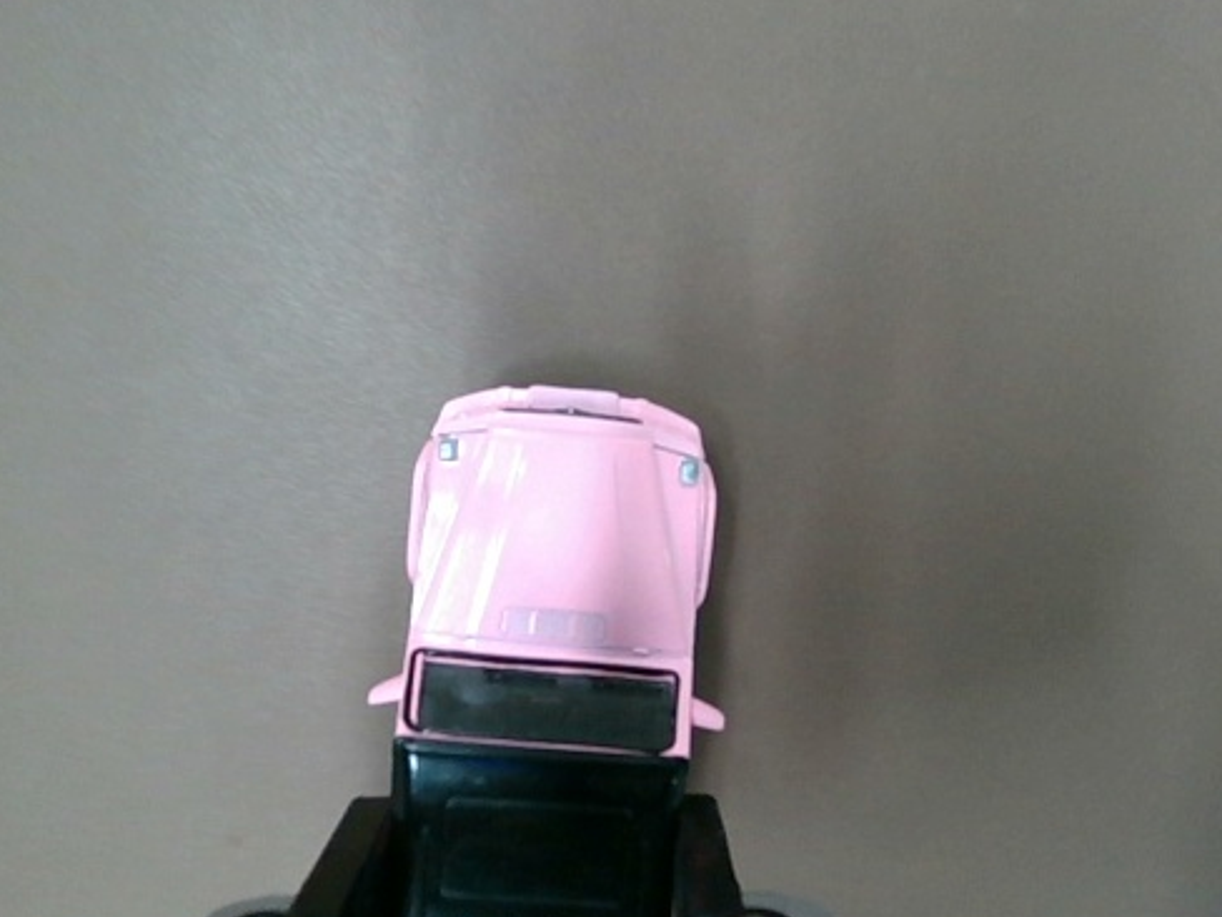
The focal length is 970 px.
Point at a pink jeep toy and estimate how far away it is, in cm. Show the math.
Position in the image: (564, 504)
Endpoints: (543, 745), (569, 390)
Apparent size = √((569 - 543)² + (745 - 390)²) = 356 px
Actual size ≈ 5.7 cm
Distance = focal length · actual size / apparent size = 970 · 5.7 / 356 = 15.5 cm
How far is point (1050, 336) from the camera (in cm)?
19.0
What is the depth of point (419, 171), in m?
0.18
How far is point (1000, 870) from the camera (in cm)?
20.1
